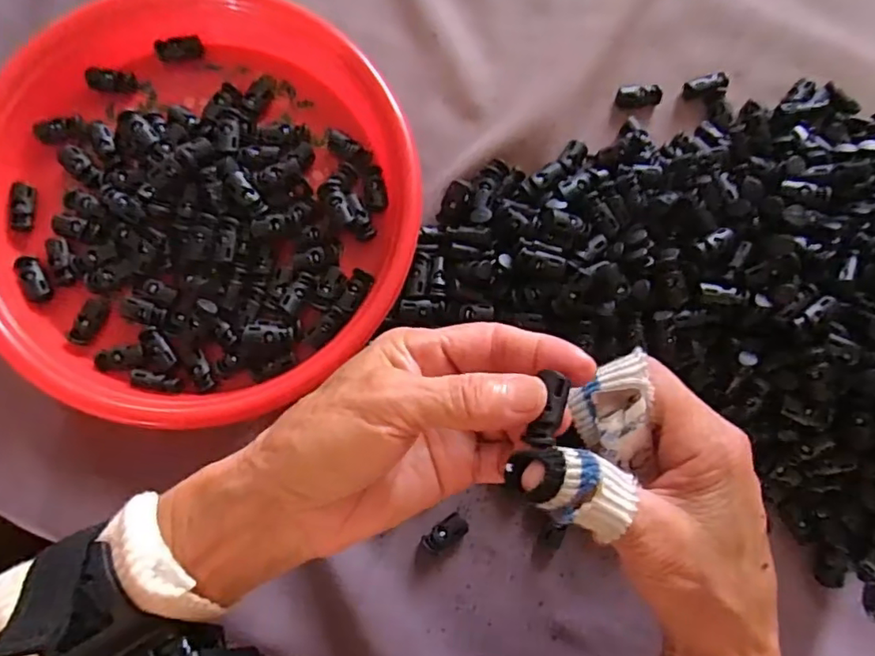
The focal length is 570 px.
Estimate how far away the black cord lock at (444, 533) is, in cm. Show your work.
Edge pixels: (424, 550), (465, 519)
Real size ≈ 3.0 cm
Size in the image = √((465 - 424)² + (550 - 519)²) = 51 px
Distance from the camera = focal length · real size / size in the image = 570 · 3.0 / 51 = 33.5 cm
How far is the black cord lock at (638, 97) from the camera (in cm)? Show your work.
Edge pixels: (614, 99), (662, 97)
Real size ≈ 3.1 cm
Size in the image = √((662 - 614)² + (99 - 97)²) = 48 px
Distance from the camera = focal length · real size / size in the image = 570 · 3.1 / 48 = 36.8 cm
